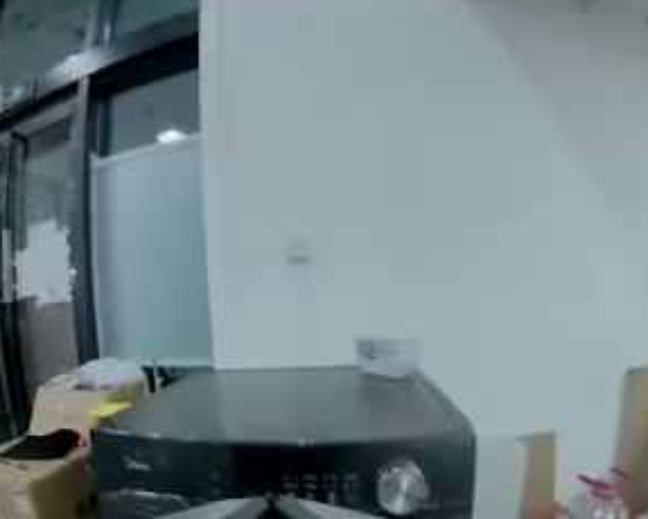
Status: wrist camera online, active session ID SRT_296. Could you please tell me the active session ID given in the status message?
The active session ID is SRT_296.
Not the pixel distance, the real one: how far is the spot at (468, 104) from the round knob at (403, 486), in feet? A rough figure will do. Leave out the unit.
5
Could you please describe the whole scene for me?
A dark appliance stands in front of a plain, pale wall, with a small white container on its top and a control panel on its front. On the left are cardboard boxes and dark-framed glass panels, and on the right are brown boards and some clear items with red parts. The tips of a gripper are visible at the bottom edge.
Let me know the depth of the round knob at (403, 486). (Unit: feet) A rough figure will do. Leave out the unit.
1
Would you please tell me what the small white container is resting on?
The small white container is resting on top of the dark appliance.
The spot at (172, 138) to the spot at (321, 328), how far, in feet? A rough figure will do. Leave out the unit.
5
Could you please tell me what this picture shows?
It shows the top and front of a dark appliance with a round silver knob, standing against a pale wall in a room with boxes and dark-framed glass panels.
